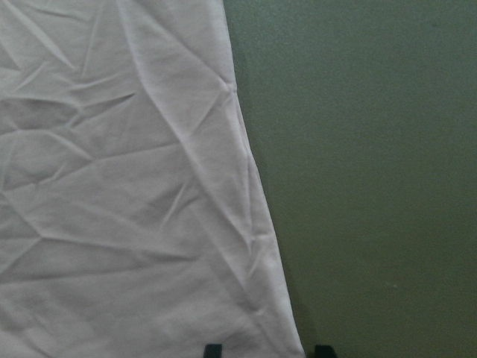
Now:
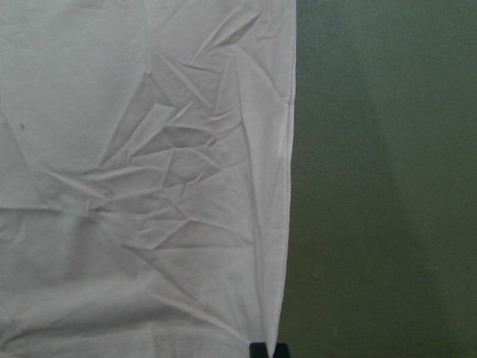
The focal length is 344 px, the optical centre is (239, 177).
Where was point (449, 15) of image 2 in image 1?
out of view
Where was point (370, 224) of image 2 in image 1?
[304, 230]
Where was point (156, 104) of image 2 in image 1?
out of view
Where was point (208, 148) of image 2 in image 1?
[71, 129]
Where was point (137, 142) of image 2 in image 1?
out of view
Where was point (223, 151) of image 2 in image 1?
[94, 134]
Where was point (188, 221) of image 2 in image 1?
[40, 240]
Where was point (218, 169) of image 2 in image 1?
[89, 160]
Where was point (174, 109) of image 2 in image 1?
[19, 73]
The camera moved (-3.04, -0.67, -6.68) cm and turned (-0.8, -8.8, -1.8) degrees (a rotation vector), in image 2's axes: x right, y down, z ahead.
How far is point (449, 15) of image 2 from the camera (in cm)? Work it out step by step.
In image 1: out of view, so can't triangulate
Depth by eye ≈ 22.5 cm
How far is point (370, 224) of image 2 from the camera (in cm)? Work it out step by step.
In image 1: (304, 230)
Lens distortion: small
With the camera's turn undone = (304, 230) rotated by (0.8, 8.8, 1.8) degrees = (359, 230)
Parallax in x = 359 − 370 = -11 px
Pixels from centre = 359 − 239 = 120 px
Depth = (focal length × move right − pixels from centre × move ahead) / parallax = (344 × (-3.04) − 120 × (-6.68)) / (-11) = (-1045.76 − (-801.6)) / (-11) = -244.16 / (-11) = 22.2 cm
